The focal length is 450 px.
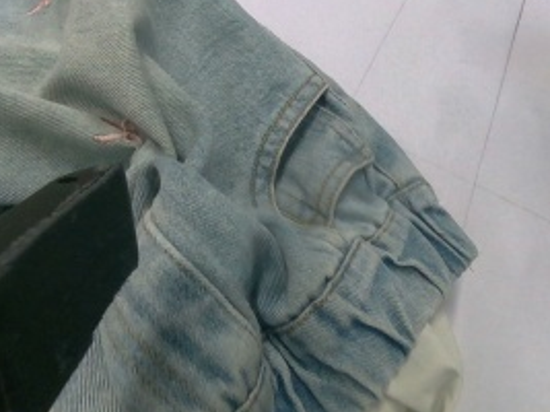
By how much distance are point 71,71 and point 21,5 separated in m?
0.076

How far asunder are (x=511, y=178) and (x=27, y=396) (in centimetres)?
28.1

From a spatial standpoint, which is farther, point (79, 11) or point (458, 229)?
point (458, 229)

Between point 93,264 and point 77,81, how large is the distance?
110mm

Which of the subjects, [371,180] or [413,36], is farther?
[413,36]

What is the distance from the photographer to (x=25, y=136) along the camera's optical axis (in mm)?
169

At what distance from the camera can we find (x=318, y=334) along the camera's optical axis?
5.71 inches

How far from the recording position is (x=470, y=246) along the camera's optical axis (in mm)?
193

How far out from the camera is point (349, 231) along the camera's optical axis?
178mm

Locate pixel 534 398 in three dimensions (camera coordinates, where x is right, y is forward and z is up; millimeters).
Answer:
(127, 201, -94)

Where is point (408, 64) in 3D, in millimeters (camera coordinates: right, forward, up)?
(95, 310, 100)

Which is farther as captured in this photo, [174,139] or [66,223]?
[174,139]

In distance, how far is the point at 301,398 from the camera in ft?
0.497

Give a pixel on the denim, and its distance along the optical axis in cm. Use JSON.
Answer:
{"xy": [326, 178], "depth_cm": 18.7}

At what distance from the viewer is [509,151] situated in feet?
0.928

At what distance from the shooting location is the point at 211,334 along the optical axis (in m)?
0.127

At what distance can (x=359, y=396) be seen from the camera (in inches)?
5.94

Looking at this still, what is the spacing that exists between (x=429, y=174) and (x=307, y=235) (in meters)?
0.129
